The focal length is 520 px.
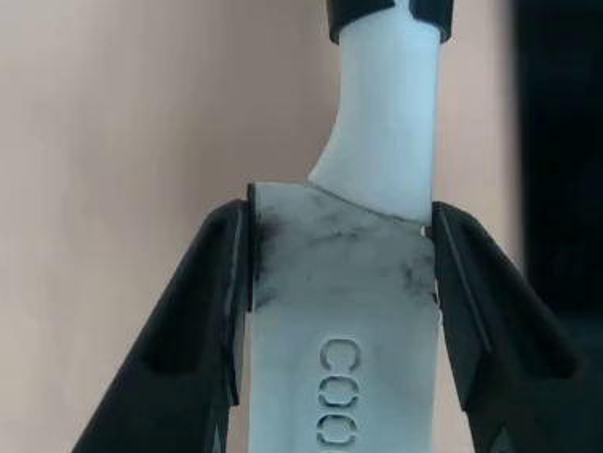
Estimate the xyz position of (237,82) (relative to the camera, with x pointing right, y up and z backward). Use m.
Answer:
(-0.030, 0.069, -0.249)

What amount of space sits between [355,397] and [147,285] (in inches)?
4.51

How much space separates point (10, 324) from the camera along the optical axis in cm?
21.7

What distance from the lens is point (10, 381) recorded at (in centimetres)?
21.0

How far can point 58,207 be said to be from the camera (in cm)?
23.2

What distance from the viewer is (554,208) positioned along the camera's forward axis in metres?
0.23

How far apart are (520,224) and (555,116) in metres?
0.06

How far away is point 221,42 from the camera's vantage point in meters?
0.26

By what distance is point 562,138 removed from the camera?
23.7cm

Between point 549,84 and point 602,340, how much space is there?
0.384 ft

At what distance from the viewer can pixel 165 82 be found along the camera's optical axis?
249mm

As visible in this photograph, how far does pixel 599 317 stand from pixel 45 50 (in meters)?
0.28

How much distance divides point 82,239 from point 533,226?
0.646ft

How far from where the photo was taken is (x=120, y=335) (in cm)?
21.5

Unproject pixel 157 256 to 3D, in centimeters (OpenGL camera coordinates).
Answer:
(-6.2, -1.3, -22.5)

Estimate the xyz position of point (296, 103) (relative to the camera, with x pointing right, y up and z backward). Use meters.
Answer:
(-0.002, 0.058, -0.245)

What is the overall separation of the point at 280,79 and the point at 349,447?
0.17m

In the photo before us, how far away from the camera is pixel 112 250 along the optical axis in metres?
0.23
